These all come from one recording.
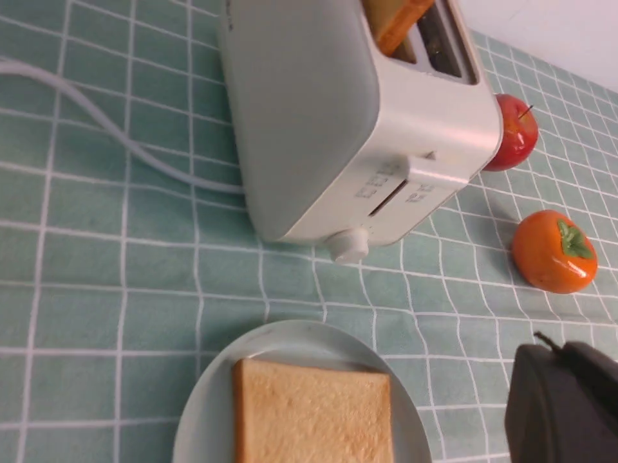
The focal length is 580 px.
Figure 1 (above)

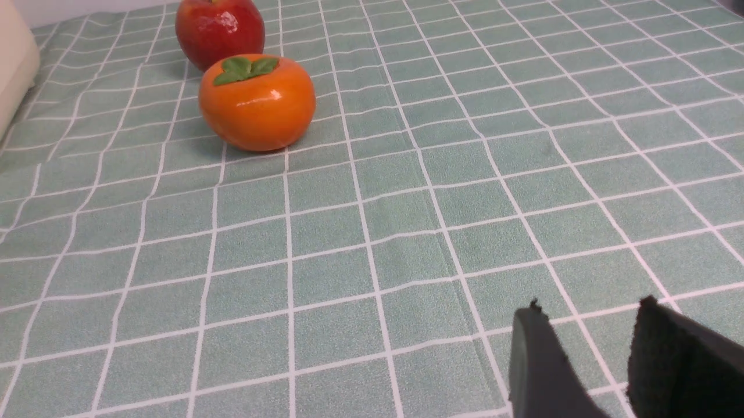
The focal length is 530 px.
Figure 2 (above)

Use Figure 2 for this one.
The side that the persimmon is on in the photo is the left.
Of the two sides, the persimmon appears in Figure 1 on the right.
